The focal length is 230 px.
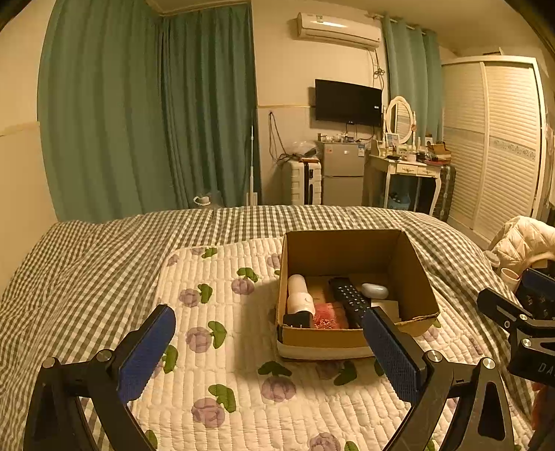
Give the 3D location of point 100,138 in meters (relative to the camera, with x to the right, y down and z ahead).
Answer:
(-1.032, -0.546, 0.974)

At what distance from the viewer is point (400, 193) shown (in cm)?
227.2

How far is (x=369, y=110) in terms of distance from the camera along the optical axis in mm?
2030

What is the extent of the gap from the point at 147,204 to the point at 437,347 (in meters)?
1.881

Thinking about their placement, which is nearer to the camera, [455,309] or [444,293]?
[455,309]

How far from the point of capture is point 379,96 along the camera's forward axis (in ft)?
6.472

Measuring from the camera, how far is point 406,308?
32.0 centimetres

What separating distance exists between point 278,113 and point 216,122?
609 millimetres

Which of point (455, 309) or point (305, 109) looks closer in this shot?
point (455, 309)

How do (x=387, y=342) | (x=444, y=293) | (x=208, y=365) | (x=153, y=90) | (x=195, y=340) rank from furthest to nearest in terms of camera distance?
(x=153, y=90)
(x=444, y=293)
(x=195, y=340)
(x=208, y=365)
(x=387, y=342)

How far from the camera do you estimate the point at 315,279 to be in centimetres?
43.0

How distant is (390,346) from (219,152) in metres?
2.328

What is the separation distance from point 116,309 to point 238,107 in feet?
7.197

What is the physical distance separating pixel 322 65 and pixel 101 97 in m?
1.974

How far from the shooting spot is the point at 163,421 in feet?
0.569

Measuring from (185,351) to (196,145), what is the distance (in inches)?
87.24

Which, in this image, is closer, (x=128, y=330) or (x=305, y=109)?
(x=128, y=330)

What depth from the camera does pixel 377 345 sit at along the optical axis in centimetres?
8.7

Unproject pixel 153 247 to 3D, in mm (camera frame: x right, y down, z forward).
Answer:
(-301, 50, 493)

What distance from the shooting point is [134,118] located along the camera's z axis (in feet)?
4.352

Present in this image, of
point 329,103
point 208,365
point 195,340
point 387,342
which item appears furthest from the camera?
point 329,103

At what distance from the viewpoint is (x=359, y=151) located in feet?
6.259

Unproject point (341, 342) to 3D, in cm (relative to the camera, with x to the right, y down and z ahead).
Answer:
(8.0, 14.2, 24.5)
